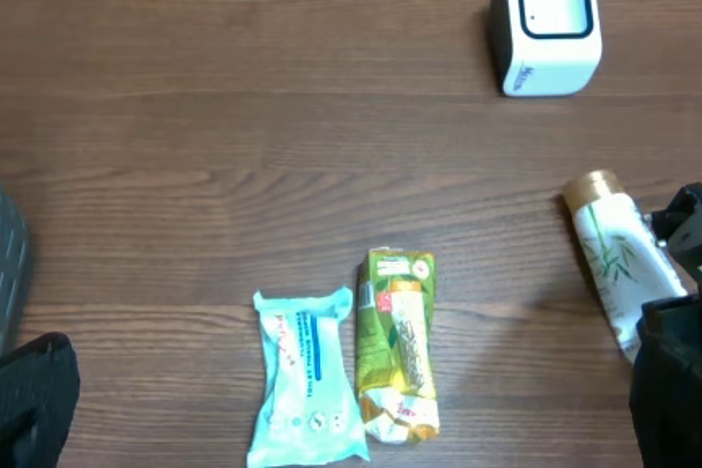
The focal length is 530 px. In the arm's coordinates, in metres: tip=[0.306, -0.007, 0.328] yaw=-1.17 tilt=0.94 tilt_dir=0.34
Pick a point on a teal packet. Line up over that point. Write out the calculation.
Teal packet: pixel (307, 434)
Where the gripper would land: (308, 428)
Gap right in the image ~ -0.001 m
Gap up in the image ~ -0.004 m
Image right, in the arm's axes = (cos(yaw), sin(yaw)) = (cos(-1.17), sin(-1.17)) = (0.390, -0.921)
Image up, in the arm's axes = (-sin(yaw), cos(yaw)) = (0.921, 0.390)
Move = gap right * image right + gap up * image up = -0.001 * (0.390, -0.921) + (-0.004) * (0.921, 0.390) = (-0.004, -0.001) m
Target = tip + move = (0.306, -0.007) + (-0.004, -0.001) = (0.302, -0.008) m
Distance to move = sqrt((-0.004)**2 + (-0.001)**2) = 0.004 m
Lined up before the move (within 0.02 m)? 0.004 < 0.02, so yes
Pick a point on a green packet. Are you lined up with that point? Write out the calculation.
Green packet: pixel (398, 272)
Where the gripper would land: (308, 428)
Gap right in the image ~ 0.064 m
Gap up in the image ~ 0.108 m
Image right, in the arm's axes = (cos(yaw), sin(yaw)) = (cos(-1.17), sin(-1.17)) = (0.390, -0.921)
Image up, in the arm's axes = (-sin(yaw), cos(yaw)) = (0.921, 0.390)
Move = gap right * image right + gap up * image up = 0.064 * (0.390, -0.921) + 0.108 * (0.921, 0.390) = (0.124, -0.017) m
Target = tip + move = (0.306, -0.007) + (0.124, -0.017) = (0.430, -0.024) m
Distance to move = sqrt(0.124**2 + (-0.017)**2) = 0.125 m
Lined up (within 0.02 m)? 0.125 >= 0.02, so no
